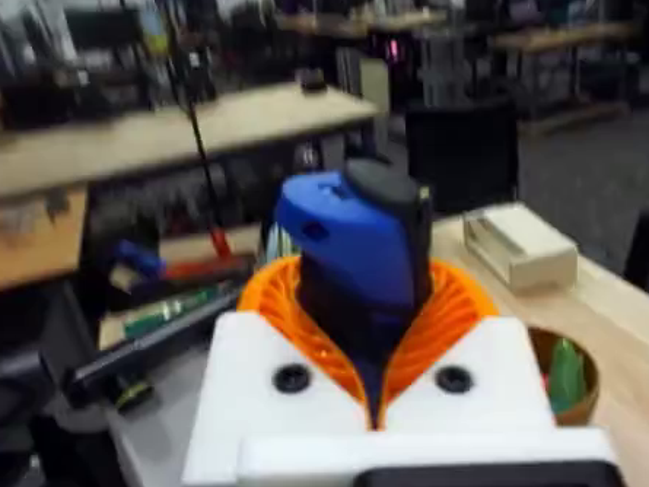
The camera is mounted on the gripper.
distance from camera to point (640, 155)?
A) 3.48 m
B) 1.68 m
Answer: A) 3.48 m
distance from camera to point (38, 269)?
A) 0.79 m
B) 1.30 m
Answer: B) 1.30 m
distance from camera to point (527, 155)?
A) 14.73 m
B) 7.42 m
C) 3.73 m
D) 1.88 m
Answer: C) 3.73 m
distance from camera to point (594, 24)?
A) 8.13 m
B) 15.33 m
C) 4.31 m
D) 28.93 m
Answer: C) 4.31 m
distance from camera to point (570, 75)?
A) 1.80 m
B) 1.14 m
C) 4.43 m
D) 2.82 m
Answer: C) 4.43 m
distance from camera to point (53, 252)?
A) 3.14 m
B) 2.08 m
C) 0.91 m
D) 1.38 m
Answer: D) 1.38 m
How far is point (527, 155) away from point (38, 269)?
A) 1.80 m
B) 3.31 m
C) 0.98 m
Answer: B) 3.31 m
